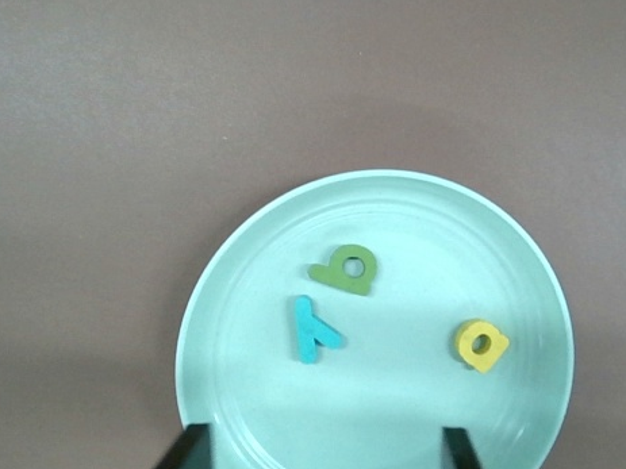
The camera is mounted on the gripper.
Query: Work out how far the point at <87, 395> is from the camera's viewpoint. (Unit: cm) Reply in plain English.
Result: I'd say 27.8 cm.
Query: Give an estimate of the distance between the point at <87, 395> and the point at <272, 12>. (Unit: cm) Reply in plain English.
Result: Close to 21.8 cm.
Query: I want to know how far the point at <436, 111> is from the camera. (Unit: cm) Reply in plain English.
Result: Depth: 27.4 cm.
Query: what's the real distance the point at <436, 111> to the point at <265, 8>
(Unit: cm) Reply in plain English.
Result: Approximately 10.1 cm.
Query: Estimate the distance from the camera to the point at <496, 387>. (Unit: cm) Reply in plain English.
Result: Roughly 27.4 cm.
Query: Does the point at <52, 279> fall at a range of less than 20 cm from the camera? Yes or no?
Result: no
